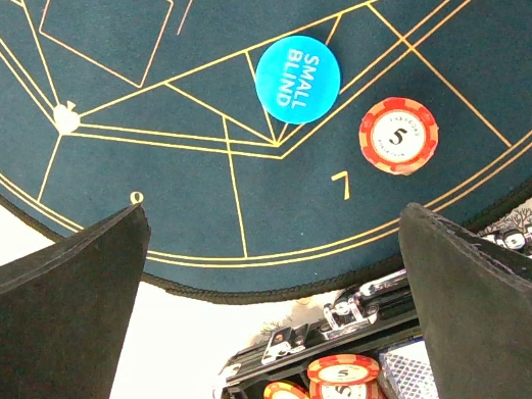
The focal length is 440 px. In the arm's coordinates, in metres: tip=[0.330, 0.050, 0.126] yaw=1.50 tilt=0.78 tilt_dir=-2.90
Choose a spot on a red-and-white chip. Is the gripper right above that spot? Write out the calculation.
Red-and-white chip: pixel (398, 133)
Going straight down, the gripper lands at: (333, 162)
Error right in the image ≈ 0.037 m
Error up in the image ≈ 0.019 m
Image right, in the arm's axes = (cos(yaw), sin(yaw)) = (cos(1.50), sin(1.50)) = (0.071, 0.997)
Image up, in the arm's axes = (-sin(yaw), cos(yaw)) = (-0.997, 0.071)
Move = error right * image right + error up * image up = 0.037 * (0.071, 0.997) + 0.019 * (-0.997, 0.071) = (-0.016, 0.038) m
Target = tip + move = (0.330, 0.050) + (-0.016, 0.038) = (0.314, 0.088) m
Distance to move = sqrt((-0.016)^2 + 0.038^2) = 0.041 m
Lined up (within 0.02 m)? 0.041 >= 0.02, so no
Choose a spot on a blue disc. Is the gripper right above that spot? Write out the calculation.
Blue disc: pixel (298, 67)
Going straight down, the gripper lands at: (333, 162)
Error right in the image ≈ -0.020 m
Error up in the image ≈ 0.055 m
Image right, in the arm's axes = (cos(yaw), sin(yaw)) = (cos(1.50), sin(1.50)) = (0.071, 0.997)
Image up, in the arm's axes = (-sin(yaw), cos(yaw)) = (-0.997, 0.071)
Move = error right * image right + error up * image up = -0.020 * (0.071, 0.997) + 0.055 * (-0.997, 0.071) = (-0.056, -0.016) m
Target = tip + move = (0.330, 0.050) + (-0.056, -0.016) = (0.274, 0.034) m
Distance to move = sqrt((-0.056)^2 + (-0.016)^2) = 0.058 m
Lined up (within 0.02 m)? 0.058 >= 0.02, so no
